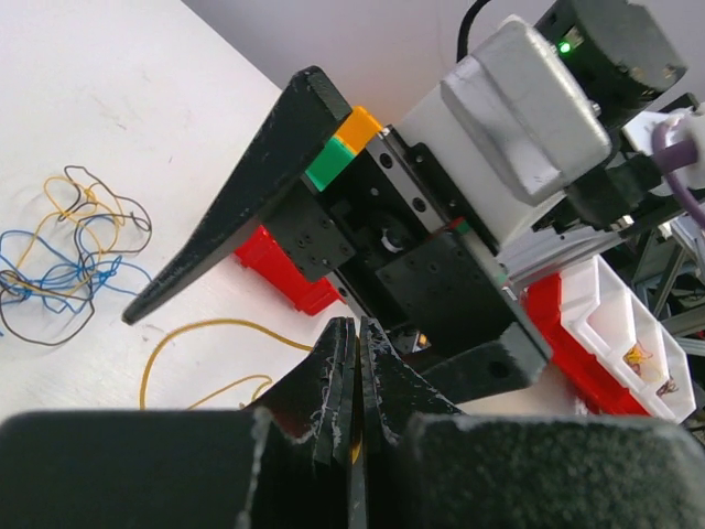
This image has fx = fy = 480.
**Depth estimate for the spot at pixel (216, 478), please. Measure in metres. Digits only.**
0.030

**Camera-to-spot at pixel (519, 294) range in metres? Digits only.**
1.025

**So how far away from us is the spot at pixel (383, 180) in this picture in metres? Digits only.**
0.189

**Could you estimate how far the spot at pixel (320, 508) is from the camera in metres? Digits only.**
0.058

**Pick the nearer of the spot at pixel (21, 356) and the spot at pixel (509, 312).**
spot at pixel (509, 312)

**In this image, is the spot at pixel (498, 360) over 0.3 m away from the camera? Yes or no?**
no

